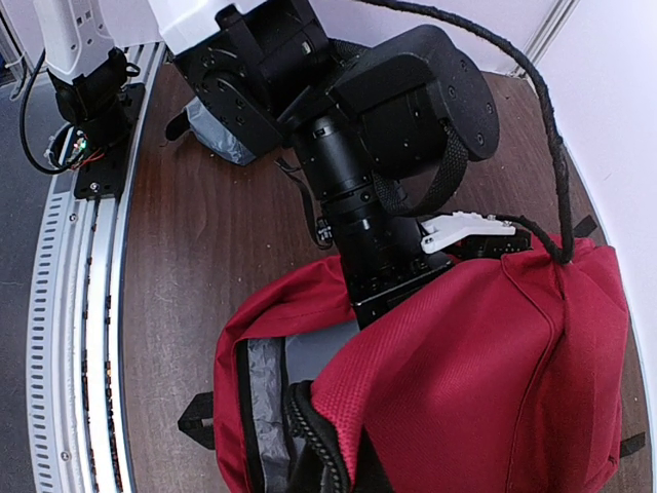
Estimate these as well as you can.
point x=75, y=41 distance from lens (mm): 219
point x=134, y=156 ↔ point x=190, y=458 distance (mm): 363
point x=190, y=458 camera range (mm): 273
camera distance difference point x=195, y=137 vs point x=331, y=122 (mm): 236
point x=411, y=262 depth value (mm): 207
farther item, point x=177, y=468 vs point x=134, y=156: point x=134, y=156
